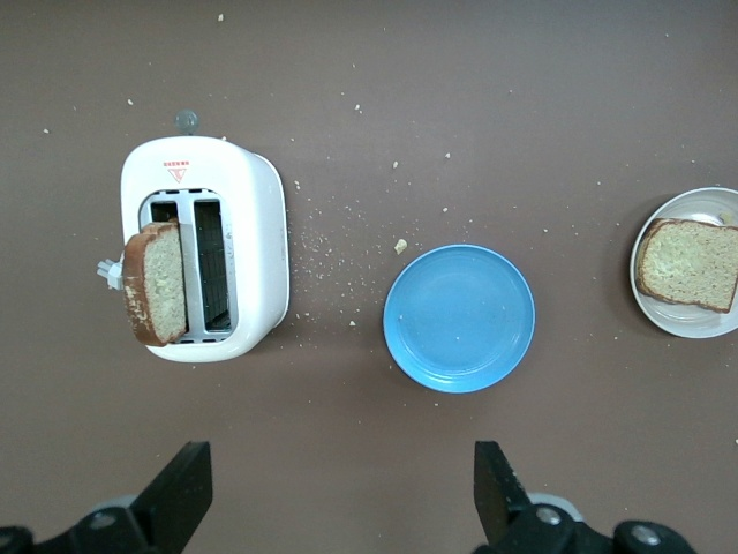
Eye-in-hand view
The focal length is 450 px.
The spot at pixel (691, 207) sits 58.4 cm from the camera.
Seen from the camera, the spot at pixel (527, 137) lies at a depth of 57.5 cm.
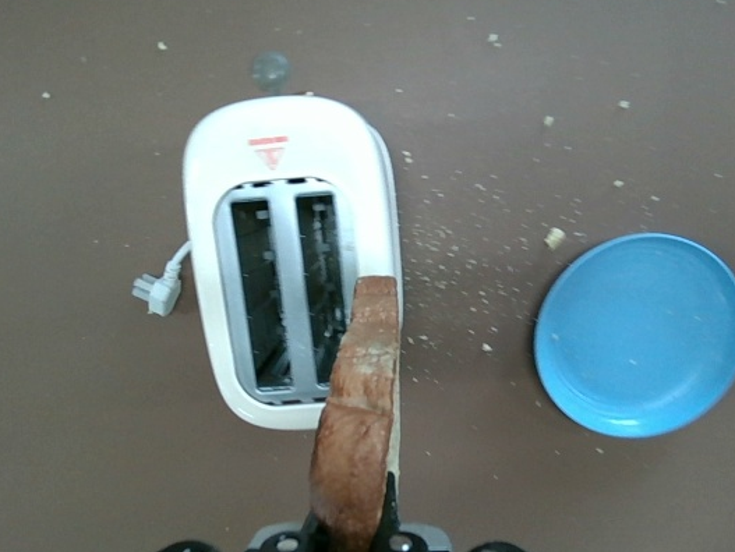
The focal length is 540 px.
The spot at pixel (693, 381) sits 50.4 cm from the camera.
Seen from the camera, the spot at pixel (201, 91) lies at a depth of 48.8 cm.
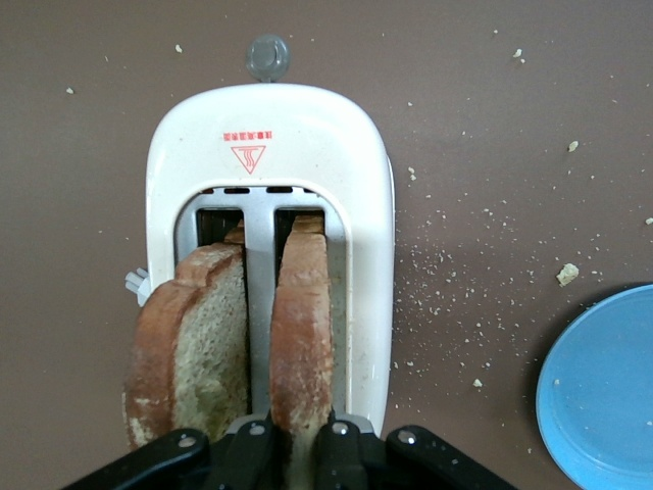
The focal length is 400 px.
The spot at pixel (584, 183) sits 32.1 cm from the camera.
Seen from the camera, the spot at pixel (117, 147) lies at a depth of 36.9 cm.
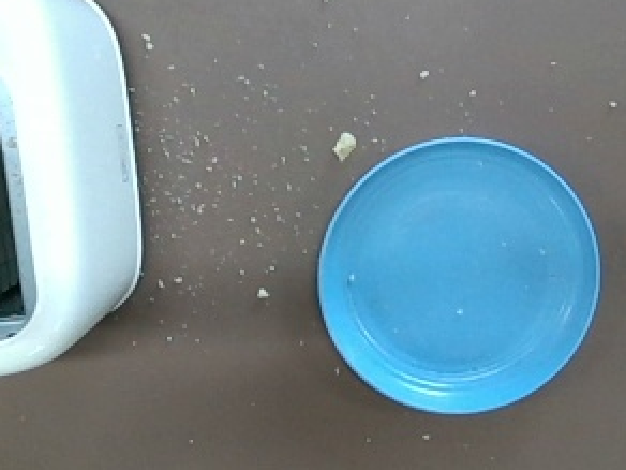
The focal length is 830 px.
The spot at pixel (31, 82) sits 42.7 cm from the camera.
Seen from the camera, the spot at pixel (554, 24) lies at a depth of 57.6 cm.
